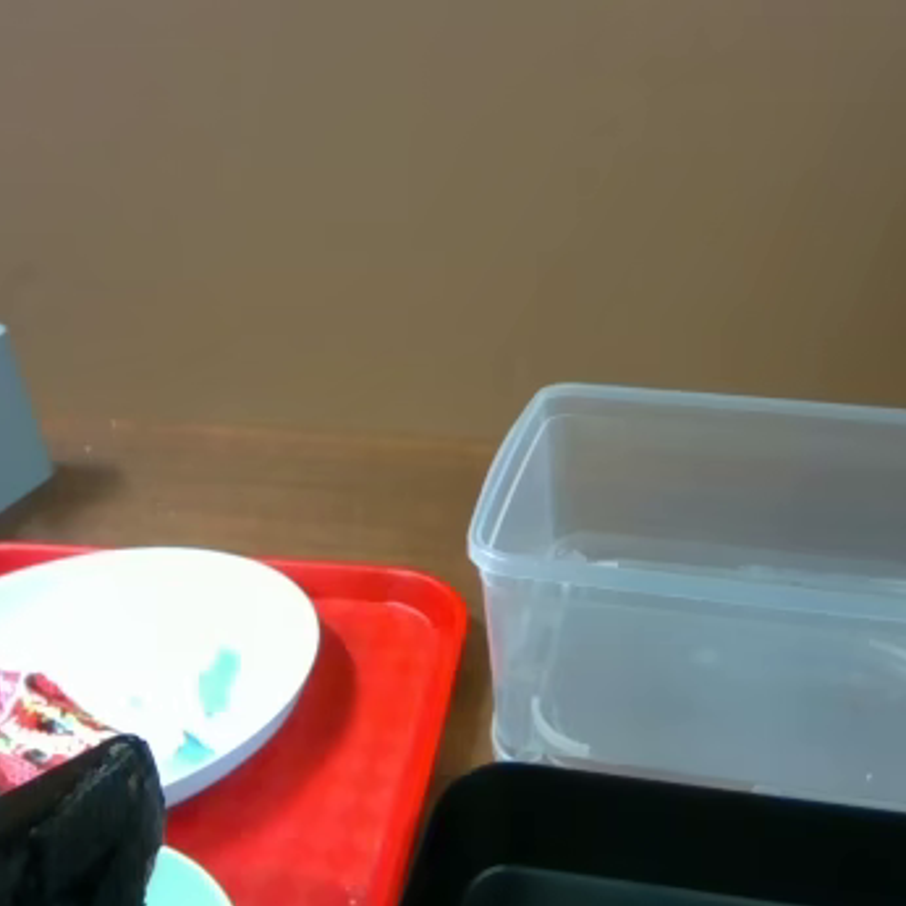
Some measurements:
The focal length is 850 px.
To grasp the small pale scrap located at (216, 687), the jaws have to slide left.
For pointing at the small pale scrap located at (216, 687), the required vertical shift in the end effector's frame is down.
